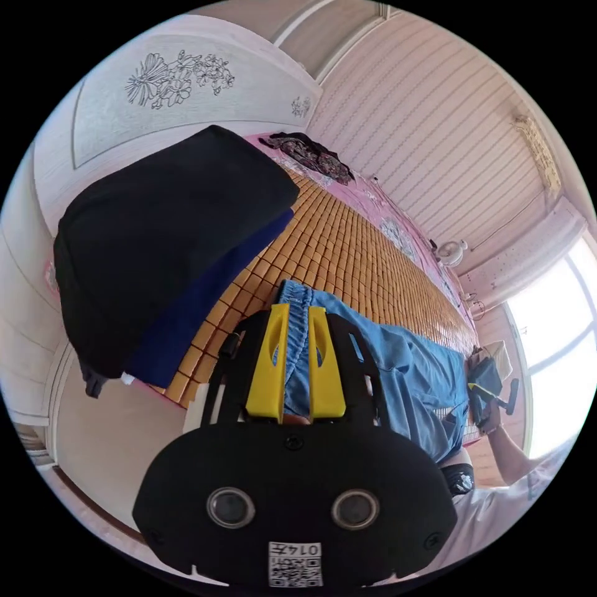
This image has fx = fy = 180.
| point [241, 295] depth estimate (millimeters) | 277 |
| point [393, 367] depth estimate (millimeters) | 314 |
| point [183, 241] depth estimate (millimeters) | 130 |
| point [402, 356] depth estimate (millimeters) | 331 |
